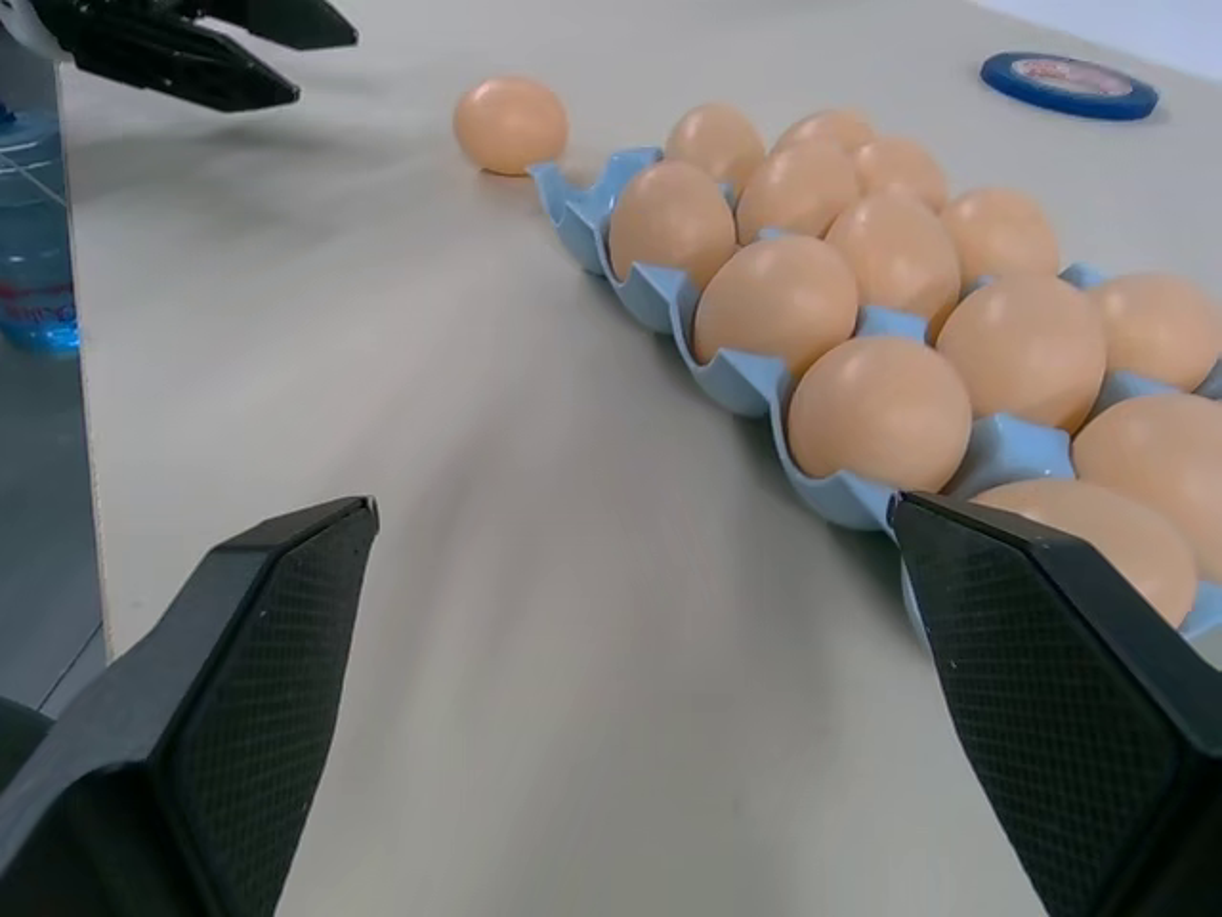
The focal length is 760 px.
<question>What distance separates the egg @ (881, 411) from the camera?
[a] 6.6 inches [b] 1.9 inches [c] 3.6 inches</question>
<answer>a</answer>
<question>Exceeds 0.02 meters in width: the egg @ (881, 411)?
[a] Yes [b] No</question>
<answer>a</answer>
